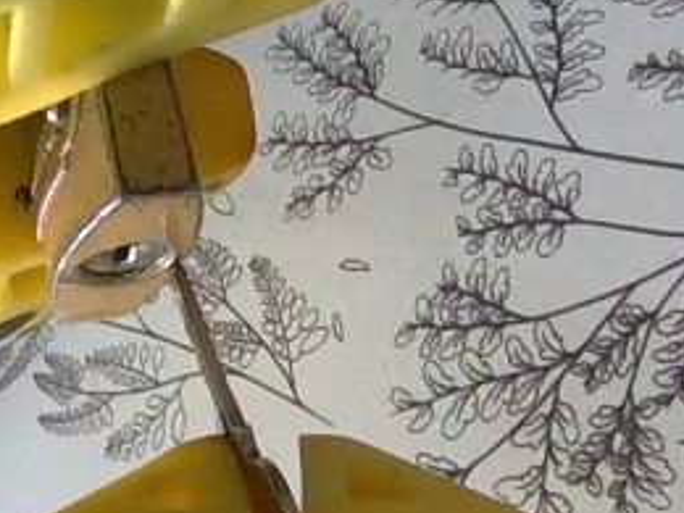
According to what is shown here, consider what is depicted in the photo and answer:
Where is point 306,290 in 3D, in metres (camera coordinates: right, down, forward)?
(-0.005, 0.004, 0.139)

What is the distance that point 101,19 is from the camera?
81mm

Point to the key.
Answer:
(227, 401)

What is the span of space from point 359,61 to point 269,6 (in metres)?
0.054

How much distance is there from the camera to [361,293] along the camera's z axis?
0.435 feet

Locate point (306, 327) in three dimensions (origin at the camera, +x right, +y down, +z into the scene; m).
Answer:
(-0.005, 0.009, 0.137)

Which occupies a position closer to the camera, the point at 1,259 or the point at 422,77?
the point at 1,259

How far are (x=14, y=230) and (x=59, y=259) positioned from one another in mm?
12

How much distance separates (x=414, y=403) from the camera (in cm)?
12.3

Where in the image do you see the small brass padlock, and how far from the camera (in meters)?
(111, 214), 0.091 meters

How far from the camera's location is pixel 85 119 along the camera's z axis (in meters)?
0.092

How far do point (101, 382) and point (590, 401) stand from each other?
0.079 metres

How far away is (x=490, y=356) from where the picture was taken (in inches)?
4.67

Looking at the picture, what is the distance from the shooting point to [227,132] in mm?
114

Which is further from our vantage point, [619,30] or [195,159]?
[619,30]

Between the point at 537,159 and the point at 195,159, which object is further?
the point at 537,159

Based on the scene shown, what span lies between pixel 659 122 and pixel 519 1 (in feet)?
0.090

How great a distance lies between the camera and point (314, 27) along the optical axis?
15.4 centimetres

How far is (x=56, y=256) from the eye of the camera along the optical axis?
9.7 centimetres
